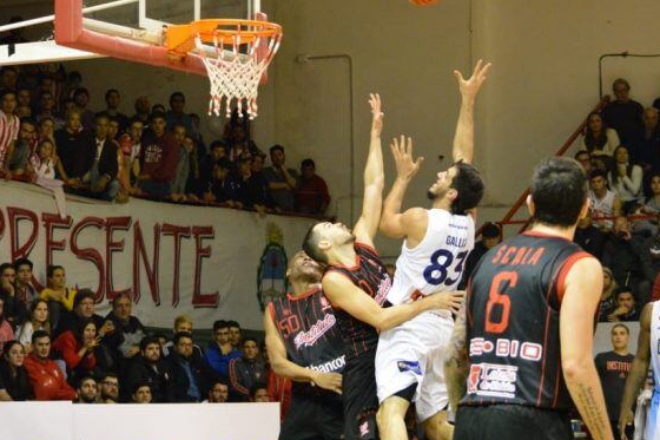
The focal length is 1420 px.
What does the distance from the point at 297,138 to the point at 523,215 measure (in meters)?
3.97

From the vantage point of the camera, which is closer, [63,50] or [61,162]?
[63,50]

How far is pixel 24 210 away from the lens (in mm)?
16242

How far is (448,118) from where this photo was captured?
21858 millimetres

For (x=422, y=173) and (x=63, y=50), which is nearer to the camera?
(x=63, y=50)

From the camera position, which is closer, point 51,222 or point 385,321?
point 385,321

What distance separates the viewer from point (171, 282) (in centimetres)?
1870

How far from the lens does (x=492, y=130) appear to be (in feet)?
71.5

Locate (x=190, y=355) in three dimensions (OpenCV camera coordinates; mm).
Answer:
(-1585, 1538, 16134)

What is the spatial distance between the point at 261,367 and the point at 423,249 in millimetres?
8398

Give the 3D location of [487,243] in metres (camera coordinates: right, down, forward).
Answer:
(2.05, 0.31, 18.46)

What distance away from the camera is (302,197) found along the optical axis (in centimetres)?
2194

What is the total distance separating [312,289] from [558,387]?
494 centimetres

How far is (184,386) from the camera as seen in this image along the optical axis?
15680 mm

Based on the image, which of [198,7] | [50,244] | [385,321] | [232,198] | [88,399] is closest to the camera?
[385,321]

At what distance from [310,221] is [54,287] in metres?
6.47

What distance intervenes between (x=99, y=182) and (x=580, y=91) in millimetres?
7918

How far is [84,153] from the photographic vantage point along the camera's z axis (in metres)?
17.0

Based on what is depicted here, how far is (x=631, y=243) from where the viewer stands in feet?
59.2

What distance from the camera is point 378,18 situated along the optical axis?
73.2 ft

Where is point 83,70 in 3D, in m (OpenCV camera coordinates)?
(-4.02, -2.43, 23.02)

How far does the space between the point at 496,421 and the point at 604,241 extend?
13019 mm

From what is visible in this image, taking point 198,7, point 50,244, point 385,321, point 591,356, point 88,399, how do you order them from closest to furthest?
1. point 591,356
2. point 385,321
3. point 198,7
4. point 88,399
5. point 50,244
